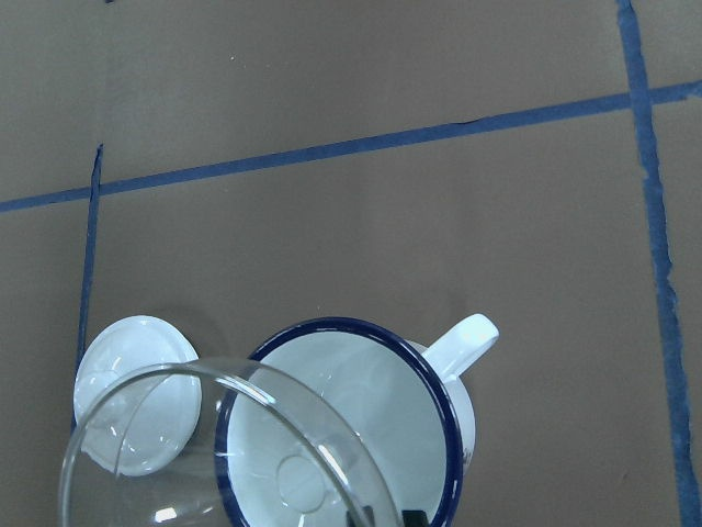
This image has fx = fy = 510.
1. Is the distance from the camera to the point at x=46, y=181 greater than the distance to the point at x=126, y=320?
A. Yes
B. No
A. Yes
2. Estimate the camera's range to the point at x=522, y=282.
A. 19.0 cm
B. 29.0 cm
B. 29.0 cm
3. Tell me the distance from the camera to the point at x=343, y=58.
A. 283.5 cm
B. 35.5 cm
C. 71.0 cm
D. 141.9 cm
B. 35.5 cm
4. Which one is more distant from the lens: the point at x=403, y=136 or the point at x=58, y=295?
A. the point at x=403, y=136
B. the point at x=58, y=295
B. the point at x=58, y=295
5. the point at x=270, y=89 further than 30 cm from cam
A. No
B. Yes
B. Yes
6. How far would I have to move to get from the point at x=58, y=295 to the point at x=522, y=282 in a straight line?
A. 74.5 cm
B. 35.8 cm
B. 35.8 cm
